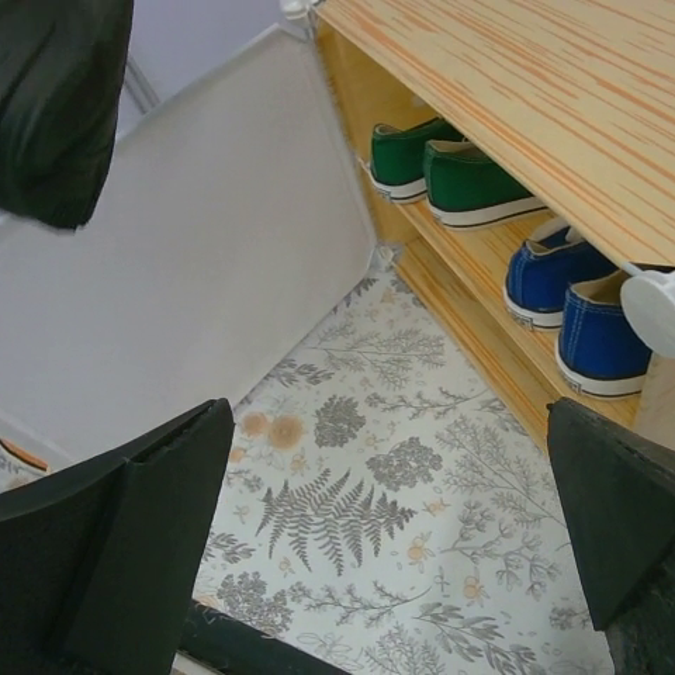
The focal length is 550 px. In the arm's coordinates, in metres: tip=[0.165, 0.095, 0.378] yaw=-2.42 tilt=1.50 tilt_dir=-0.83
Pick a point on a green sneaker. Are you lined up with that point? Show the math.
Green sneaker: at (395, 158)
Where the gripper would land if lowered vertically: (493, 629)
Error right in the picture ≈ -0.034 m
Error up in the picture ≈ 0.351 m
Picture right, in the arm's axes = (cos(yaw), sin(yaw)) = (cos(-2.42), sin(-2.42)) = (-0.751, -0.661)
Picture up, in the arm's axes = (-sin(yaw), cos(yaw)) = (0.661, -0.751)
Move = error right × picture right + error up × picture up = -0.034 × (-0.751, -0.661) + 0.351 × (0.661, -0.751) = (0.258, -0.241) m
Target = tip + move = (0.165, 0.095) + (0.258, -0.241) = (0.423, -0.146) m
Length of the move = √(0.258² + (-0.241)²) = 0.353 m
Lined up (within 0.02 m)? 0.353 ≥ 0.02, so no
